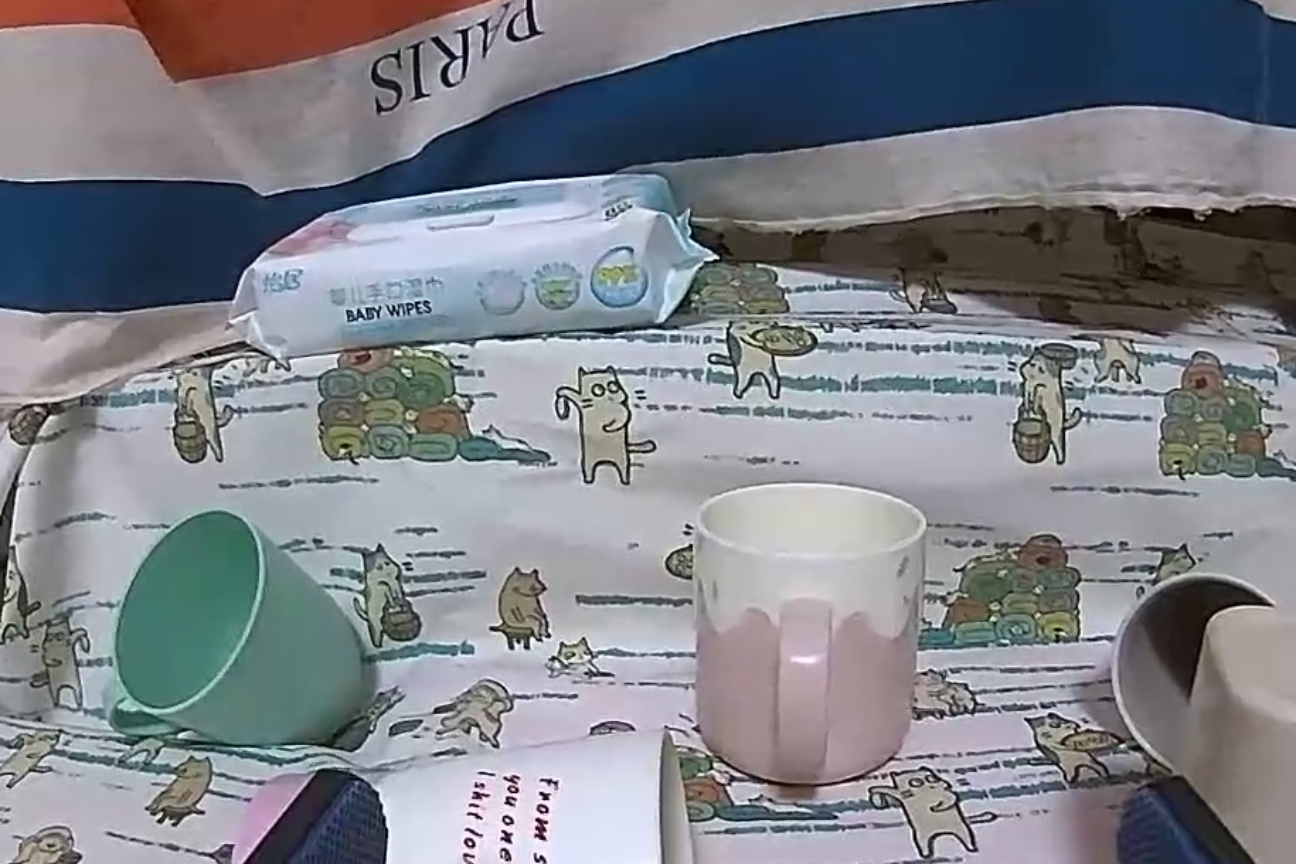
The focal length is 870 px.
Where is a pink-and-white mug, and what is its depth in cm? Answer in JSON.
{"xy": [808, 574], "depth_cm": 27.4}
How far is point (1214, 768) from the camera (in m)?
0.163
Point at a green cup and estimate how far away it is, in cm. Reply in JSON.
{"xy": [257, 683], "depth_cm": 29.6}
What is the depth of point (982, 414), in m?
0.378
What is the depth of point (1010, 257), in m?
0.517
